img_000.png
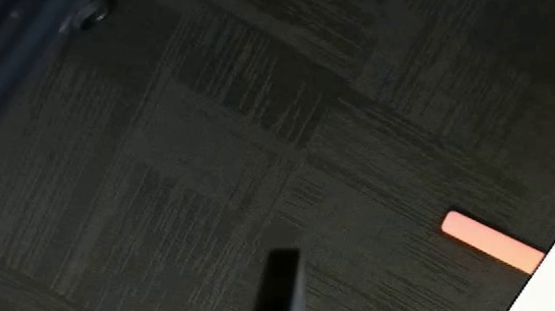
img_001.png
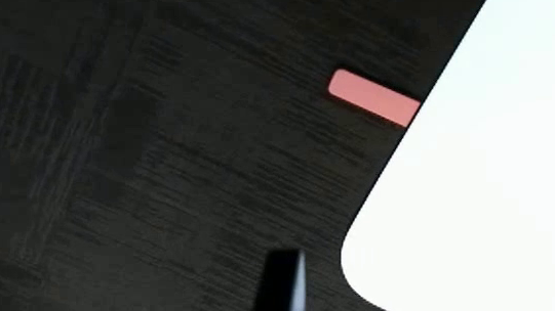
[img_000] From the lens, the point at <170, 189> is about 135 cm away.
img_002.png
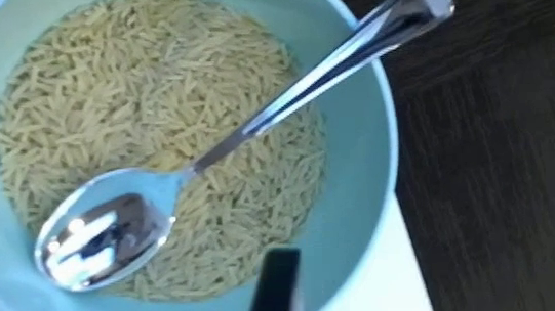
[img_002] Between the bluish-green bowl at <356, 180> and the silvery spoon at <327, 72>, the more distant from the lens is the bluish-green bowl.
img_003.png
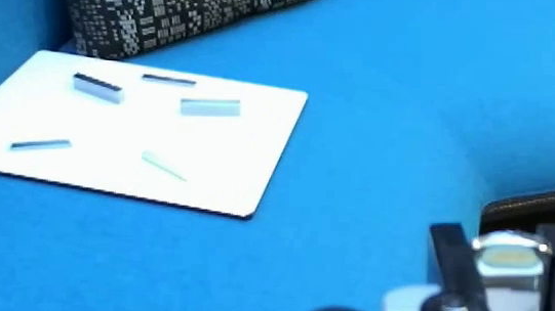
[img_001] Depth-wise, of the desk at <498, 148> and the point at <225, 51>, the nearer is the desk at <498, 148>.
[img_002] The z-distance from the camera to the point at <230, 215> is 31 cm.
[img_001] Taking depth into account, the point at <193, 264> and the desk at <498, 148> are 78 cm apart.
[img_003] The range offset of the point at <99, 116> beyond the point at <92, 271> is 14 cm.
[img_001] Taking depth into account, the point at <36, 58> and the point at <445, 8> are 57 cm apart.
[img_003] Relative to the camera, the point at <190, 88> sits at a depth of 77 cm.
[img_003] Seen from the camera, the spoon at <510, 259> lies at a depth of 15 cm.
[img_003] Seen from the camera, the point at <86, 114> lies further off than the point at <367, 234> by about 11 cm.
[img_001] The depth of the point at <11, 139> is 114 cm.
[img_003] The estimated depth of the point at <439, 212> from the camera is 66 cm.
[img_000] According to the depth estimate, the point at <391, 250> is 129 cm from the camera.
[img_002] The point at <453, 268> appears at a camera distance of 111 cm.
